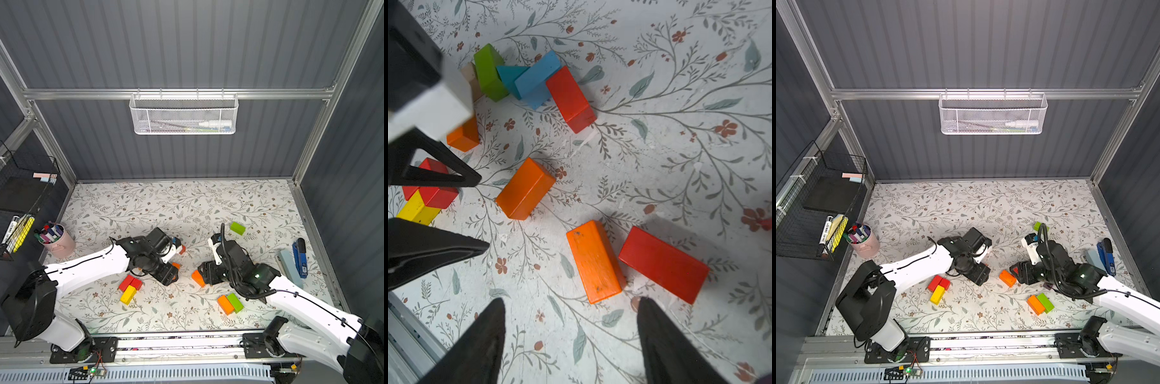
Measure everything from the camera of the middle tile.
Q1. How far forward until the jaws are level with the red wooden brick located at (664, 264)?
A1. 6.1 cm

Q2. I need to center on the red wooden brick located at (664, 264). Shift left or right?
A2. Right

